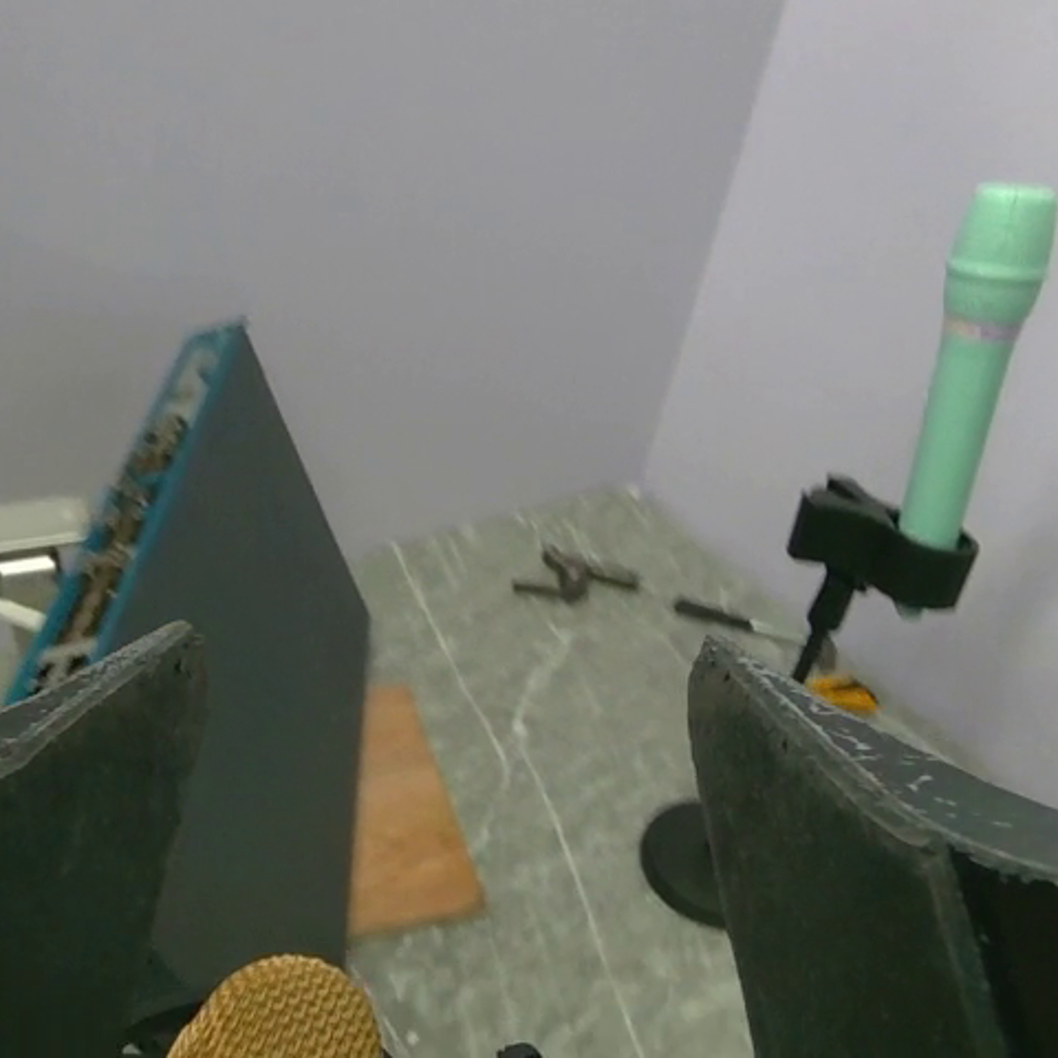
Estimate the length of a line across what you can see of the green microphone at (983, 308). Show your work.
Actual span ~ 18.3 cm
Opposite edges: (909, 535), (1024, 186)
Apparent span = sqrt((1024 - 909)**2 + (535 - 186)**2) = 367 px
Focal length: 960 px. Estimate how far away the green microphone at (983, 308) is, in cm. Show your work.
Depth = focal length * actual span / apparent span = 960 * 18.3 / 367 = 47.9 cm
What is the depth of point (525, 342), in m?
0.96
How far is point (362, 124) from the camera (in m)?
0.73
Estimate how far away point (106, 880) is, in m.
0.11
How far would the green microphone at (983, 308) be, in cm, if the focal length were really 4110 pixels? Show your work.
Depth = focal length * actual span / apparent span = 4110 * 18.3 / 367 = 204.9 cm
